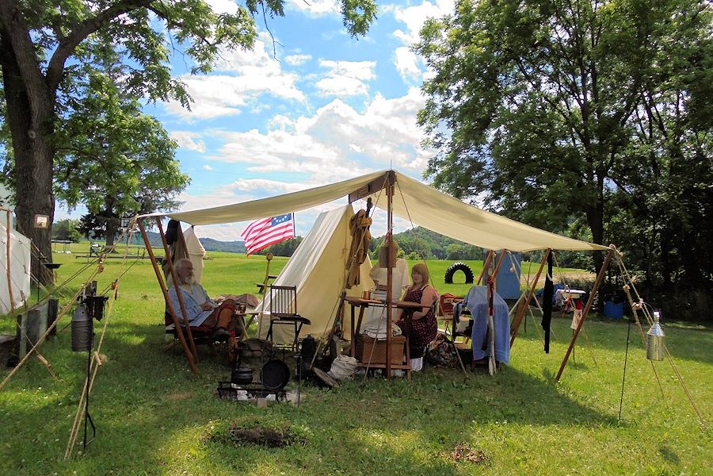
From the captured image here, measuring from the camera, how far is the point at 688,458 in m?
3.33

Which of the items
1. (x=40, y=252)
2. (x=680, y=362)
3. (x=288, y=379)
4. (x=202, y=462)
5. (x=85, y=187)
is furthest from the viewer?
(x=85, y=187)

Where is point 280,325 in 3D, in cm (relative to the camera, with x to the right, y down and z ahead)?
(-93, 106, 619)

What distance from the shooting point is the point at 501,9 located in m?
12.5

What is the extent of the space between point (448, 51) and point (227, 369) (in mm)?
11441

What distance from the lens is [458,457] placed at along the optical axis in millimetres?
3170

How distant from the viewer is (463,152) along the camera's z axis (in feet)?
43.3

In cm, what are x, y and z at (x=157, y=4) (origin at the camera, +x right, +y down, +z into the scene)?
(-359, -420, 920)

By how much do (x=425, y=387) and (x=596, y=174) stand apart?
30.7ft

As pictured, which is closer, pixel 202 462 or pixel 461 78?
pixel 202 462

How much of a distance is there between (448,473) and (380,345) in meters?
2.07

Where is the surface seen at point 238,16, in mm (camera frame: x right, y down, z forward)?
(-2336, -4396, 10133)

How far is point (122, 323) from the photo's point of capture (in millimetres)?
7535

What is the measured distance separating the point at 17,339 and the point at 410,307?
3.70 metres

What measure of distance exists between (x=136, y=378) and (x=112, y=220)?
26229mm

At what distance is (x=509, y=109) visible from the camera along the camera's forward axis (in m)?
12.1

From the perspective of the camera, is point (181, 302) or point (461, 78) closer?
point (181, 302)

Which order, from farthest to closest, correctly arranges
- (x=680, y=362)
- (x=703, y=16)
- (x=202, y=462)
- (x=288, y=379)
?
(x=703, y=16)
(x=680, y=362)
(x=288, y=379)
(x=202, y=462)

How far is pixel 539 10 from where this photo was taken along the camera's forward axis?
39.8ft

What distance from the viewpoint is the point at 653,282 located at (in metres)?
12.5

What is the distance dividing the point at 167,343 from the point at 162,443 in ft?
10.2

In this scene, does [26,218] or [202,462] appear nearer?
[202,462]

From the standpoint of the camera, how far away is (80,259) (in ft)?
84.5
